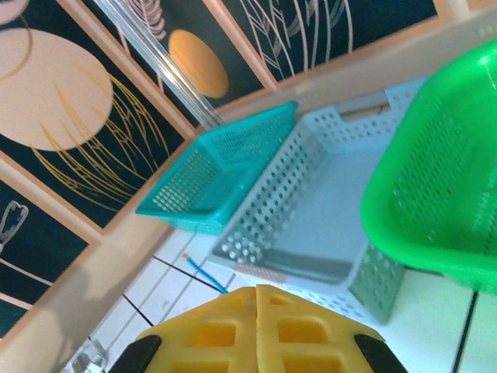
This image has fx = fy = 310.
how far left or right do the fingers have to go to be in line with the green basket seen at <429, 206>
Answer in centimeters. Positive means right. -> +17.0
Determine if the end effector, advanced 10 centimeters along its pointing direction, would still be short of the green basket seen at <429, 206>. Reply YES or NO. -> YES
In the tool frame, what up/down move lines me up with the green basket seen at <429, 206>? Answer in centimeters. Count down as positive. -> +7.1
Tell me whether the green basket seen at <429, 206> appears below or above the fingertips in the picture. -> above
